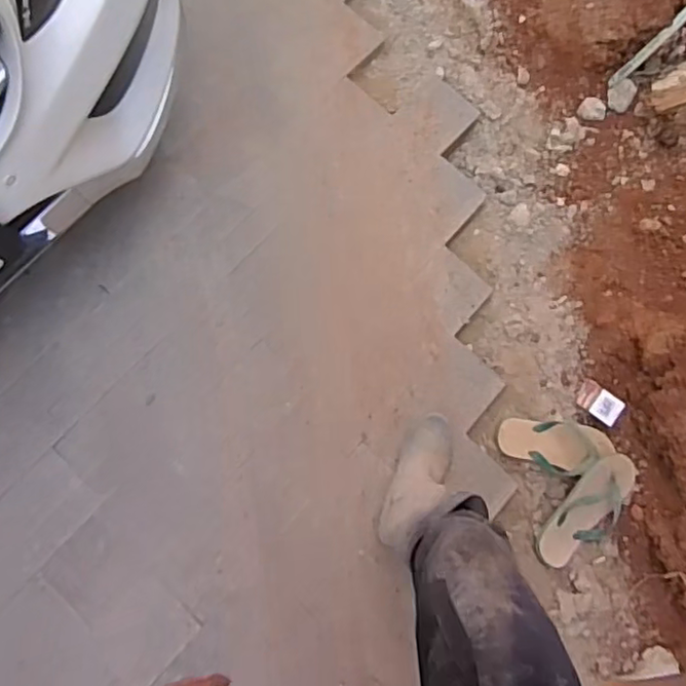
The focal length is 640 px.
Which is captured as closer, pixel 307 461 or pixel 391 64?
pixel 307 461

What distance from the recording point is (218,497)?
136.4 centimetres

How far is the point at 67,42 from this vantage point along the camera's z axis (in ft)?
3.200

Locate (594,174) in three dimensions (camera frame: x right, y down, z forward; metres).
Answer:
(0.638, -0.435, 1.559)

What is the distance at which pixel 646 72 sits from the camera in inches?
66.04

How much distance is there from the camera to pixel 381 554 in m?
1.362

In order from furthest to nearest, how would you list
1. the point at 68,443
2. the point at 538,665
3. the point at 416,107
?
the point at 416,107
the point at 68,443
the point at 538,665

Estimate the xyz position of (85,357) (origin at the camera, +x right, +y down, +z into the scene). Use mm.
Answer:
(-544, 21, 1391)

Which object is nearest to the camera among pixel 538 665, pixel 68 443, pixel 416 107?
pixel 538 665

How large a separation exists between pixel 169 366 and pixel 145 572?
40.0 cm

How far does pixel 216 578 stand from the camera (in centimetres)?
134.4

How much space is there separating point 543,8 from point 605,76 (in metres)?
0.245

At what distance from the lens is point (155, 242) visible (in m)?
1.433

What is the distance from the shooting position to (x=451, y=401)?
143.0 cm

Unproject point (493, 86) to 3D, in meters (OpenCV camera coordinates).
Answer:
(0.397, -0.681, 1.596)

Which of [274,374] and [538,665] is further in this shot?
[274,374]

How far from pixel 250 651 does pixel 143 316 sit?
27.39 inches

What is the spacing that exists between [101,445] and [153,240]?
0.446 meters

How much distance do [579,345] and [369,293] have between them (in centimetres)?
51.5

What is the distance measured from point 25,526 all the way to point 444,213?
3.602ft

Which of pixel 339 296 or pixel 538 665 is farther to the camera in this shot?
pixel 339 296

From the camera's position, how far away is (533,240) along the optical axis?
1.527 metres

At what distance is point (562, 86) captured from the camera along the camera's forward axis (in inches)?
62.52
